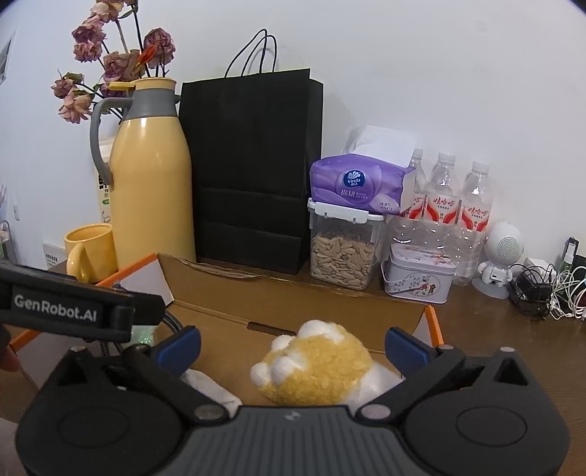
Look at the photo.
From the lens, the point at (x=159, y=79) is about 33.2 cm away.
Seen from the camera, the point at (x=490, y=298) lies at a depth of 40.8 cm.
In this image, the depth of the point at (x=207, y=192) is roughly 48.3 cm.
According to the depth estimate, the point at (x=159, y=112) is 34.8 cm from the camera.
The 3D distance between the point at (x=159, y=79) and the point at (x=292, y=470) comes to 44.6 cm.
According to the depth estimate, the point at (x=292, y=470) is 3.7 cm from the camera.
